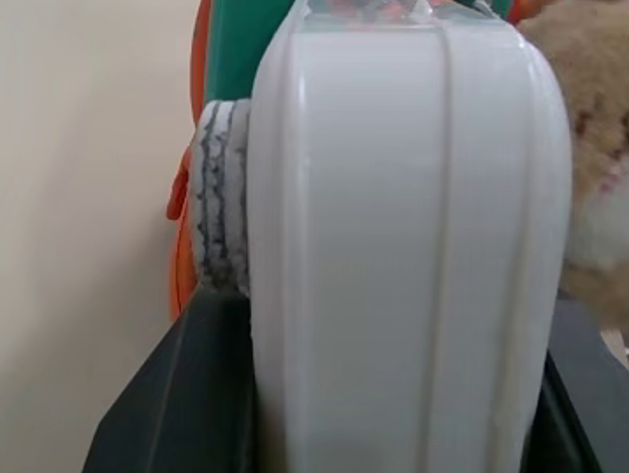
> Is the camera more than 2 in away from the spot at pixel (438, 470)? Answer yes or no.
yes
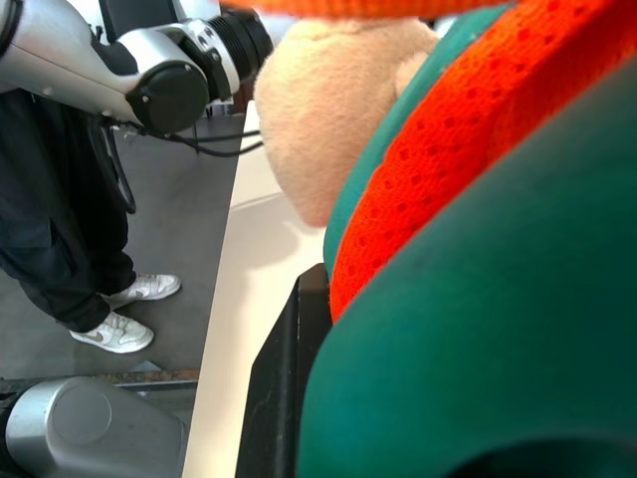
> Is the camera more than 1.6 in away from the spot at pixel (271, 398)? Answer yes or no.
yes
